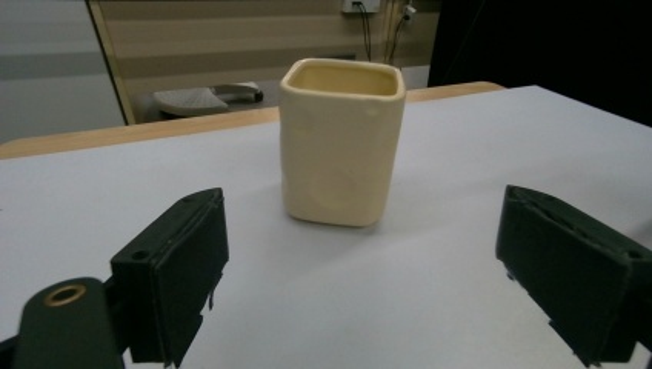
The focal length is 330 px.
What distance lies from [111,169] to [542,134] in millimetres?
505

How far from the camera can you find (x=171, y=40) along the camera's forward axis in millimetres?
1231

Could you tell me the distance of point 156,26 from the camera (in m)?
1.186

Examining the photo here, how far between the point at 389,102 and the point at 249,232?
0.143 metres

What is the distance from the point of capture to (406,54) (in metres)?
1.619

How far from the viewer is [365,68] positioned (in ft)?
0.872

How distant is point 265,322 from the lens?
19.8 cm

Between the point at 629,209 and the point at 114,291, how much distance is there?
40.2 cm

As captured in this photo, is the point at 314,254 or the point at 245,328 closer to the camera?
the point at 245,328

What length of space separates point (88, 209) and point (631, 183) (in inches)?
20.35

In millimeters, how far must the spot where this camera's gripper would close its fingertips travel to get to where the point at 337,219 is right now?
149

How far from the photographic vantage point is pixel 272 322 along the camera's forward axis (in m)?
0.199

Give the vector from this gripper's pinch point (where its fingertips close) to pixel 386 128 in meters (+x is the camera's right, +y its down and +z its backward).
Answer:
(0.029, -0.044, -0.103)

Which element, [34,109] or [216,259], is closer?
[216,259]

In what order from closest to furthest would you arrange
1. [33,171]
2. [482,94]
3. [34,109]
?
[33,171] < [482,94] < [34,109]

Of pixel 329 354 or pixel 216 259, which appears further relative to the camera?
pixel 329 354

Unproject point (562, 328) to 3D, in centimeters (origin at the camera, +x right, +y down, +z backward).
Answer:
(5.3, 3.2, -7.5)

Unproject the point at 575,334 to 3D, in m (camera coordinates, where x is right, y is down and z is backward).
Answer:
(0.054, 0.032, -0.071)

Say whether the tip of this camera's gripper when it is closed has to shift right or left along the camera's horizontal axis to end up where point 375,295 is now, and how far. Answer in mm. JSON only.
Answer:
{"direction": "right", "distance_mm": 23}

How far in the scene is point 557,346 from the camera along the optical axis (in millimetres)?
193

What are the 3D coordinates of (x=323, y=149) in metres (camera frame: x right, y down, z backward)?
(-0.002, -0.024, -0.226)

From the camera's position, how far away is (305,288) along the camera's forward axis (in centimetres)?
21.9

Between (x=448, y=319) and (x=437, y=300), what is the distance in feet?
0.045

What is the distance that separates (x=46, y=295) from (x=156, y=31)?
138.9 cm

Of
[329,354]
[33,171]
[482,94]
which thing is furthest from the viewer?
[482,94]

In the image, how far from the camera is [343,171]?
9.23 inches

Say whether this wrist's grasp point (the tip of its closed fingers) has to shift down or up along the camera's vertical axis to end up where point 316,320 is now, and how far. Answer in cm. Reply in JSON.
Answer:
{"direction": "down", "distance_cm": 7.4}
